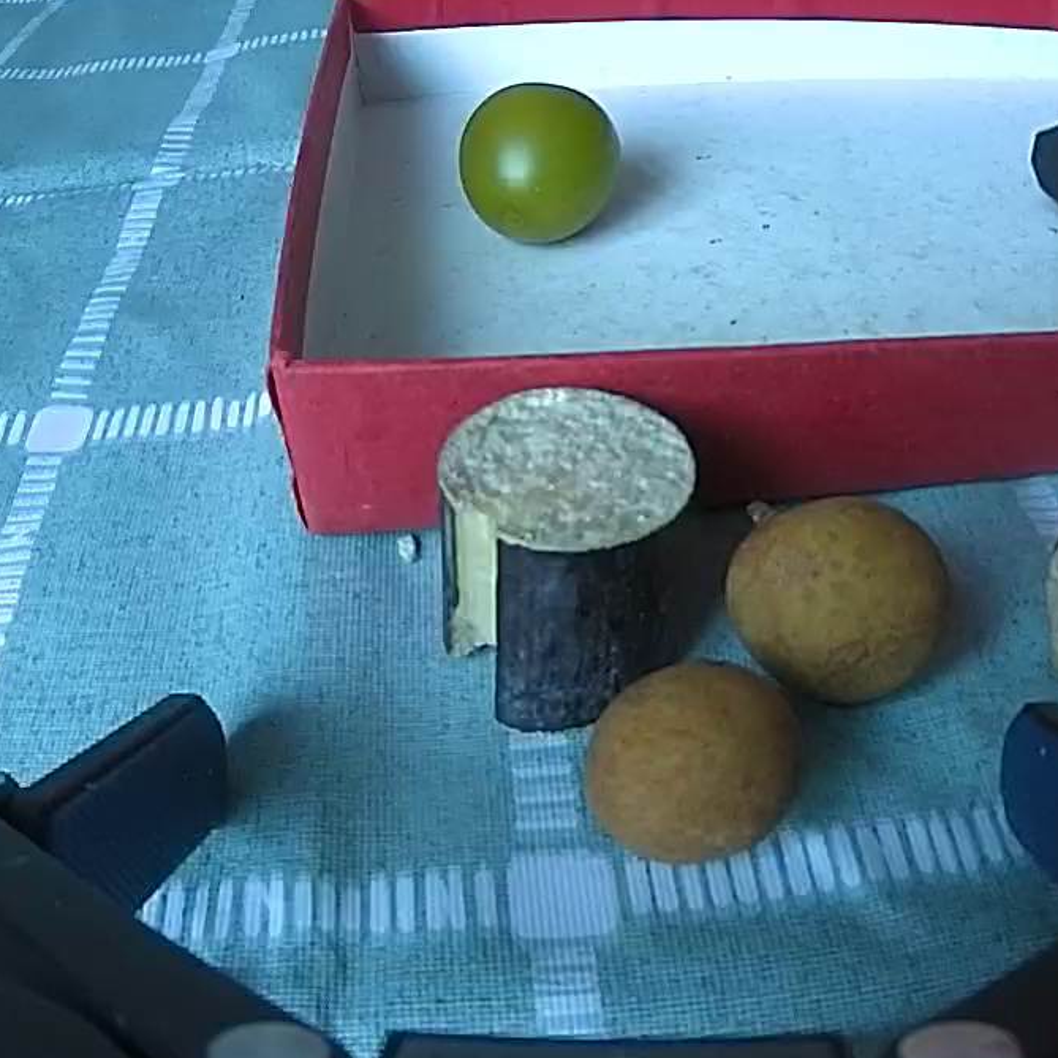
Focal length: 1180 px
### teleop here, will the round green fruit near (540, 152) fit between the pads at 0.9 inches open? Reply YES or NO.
NO

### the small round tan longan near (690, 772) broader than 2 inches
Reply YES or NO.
NO

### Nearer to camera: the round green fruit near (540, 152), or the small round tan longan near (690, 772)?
small round tan longan

